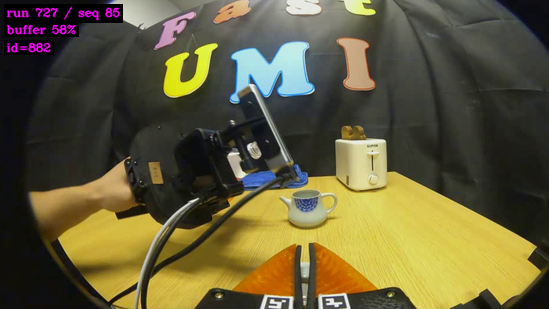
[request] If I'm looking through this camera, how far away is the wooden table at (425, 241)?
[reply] About 191 mm.
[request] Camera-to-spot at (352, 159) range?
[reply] About 500 mm.
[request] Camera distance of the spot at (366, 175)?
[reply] About 479 mm.
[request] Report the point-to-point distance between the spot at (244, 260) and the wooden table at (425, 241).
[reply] About 288 mm.
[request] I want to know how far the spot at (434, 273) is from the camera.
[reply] About 118 mm.
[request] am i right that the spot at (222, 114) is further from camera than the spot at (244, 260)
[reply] Yep.
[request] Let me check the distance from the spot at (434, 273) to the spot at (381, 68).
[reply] About 855 mm.
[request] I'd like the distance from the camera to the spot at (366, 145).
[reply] About 470 mm.
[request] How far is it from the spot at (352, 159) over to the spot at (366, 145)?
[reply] About 62 mm.
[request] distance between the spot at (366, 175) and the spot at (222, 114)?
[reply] About 615 mm.
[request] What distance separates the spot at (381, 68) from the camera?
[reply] About 650 mm.
